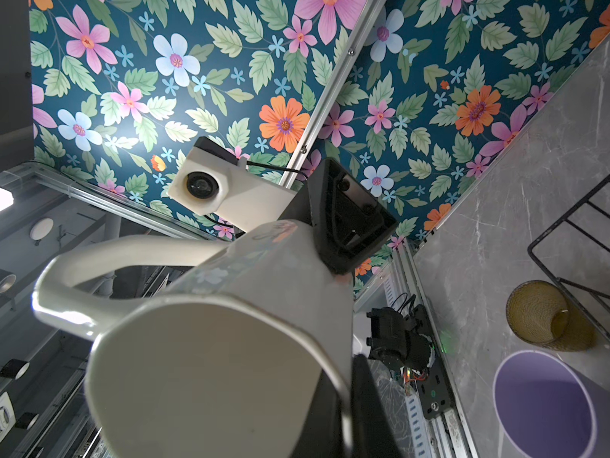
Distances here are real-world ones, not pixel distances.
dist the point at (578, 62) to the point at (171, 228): 1.05 m
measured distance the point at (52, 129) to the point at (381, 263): 0.93 m
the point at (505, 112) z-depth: 0.51 m
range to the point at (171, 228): 0.81 m
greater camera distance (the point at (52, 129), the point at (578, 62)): The point at (52, 129)
